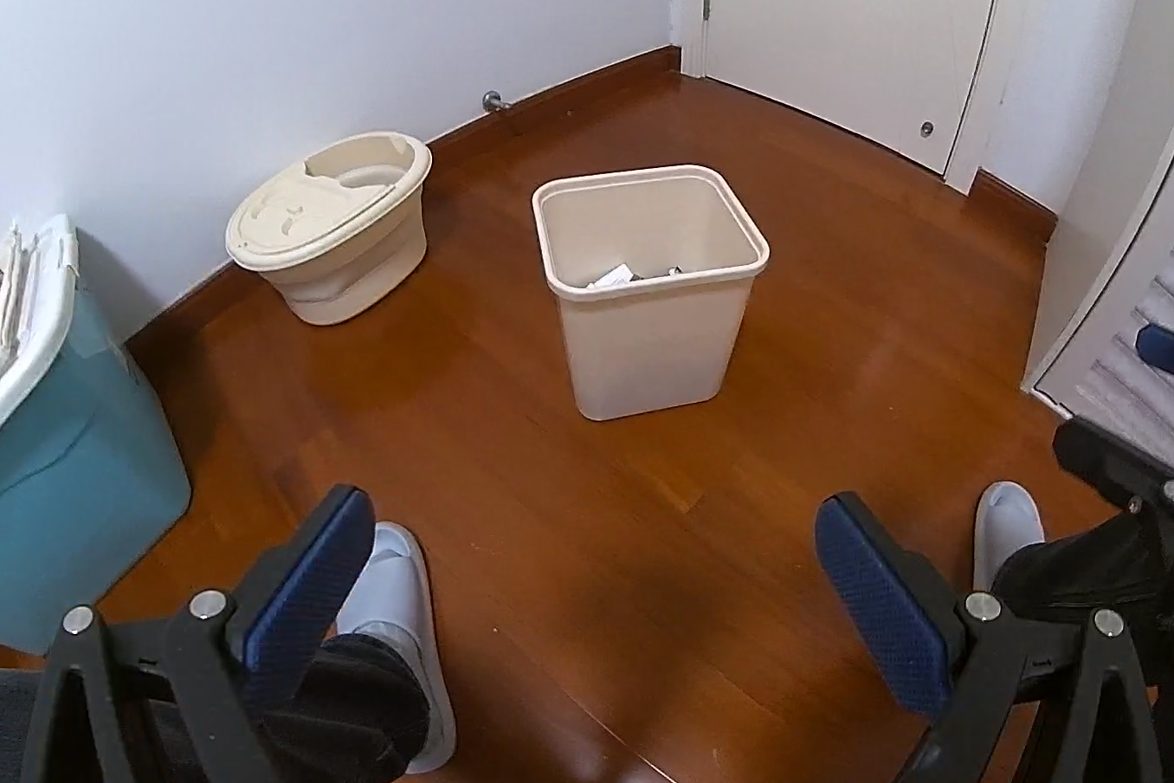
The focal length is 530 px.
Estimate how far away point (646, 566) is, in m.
0.576
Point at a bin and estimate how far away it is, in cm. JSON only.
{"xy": [650, 341], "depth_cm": 59.5}
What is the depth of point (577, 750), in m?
0.434
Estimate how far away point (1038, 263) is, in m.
0.912
